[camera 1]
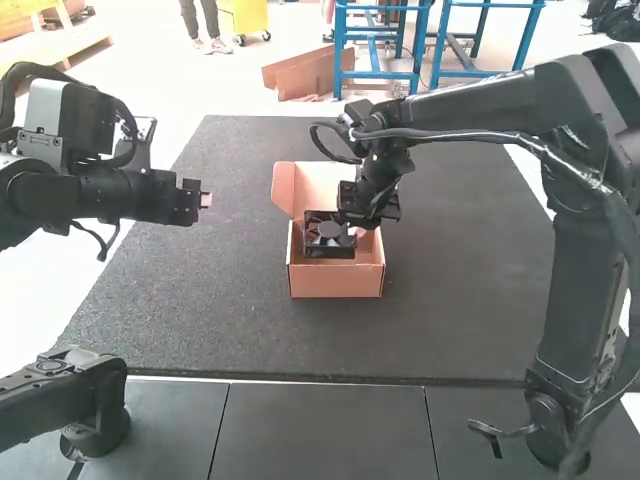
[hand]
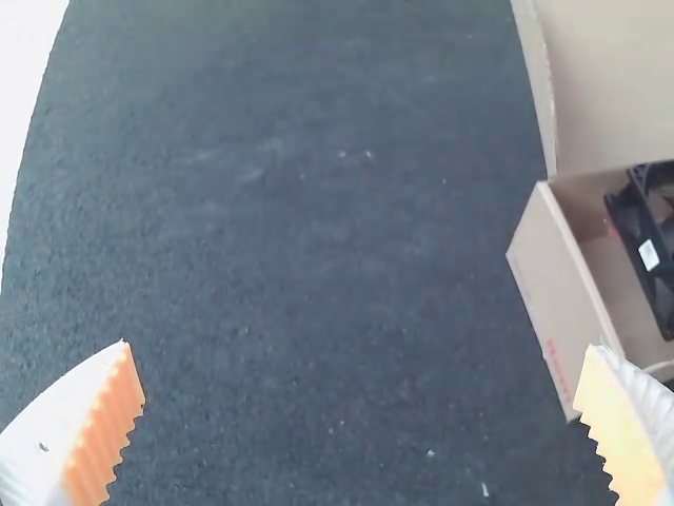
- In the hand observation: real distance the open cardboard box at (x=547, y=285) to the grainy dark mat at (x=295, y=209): 18.3 cm
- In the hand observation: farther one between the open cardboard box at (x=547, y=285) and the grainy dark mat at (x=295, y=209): the grainy dark mat
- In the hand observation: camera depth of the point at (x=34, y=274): 37.8 cm
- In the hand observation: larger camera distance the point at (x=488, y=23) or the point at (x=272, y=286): the point at (x=488, y=23)
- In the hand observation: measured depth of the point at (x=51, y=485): 7.8 cm
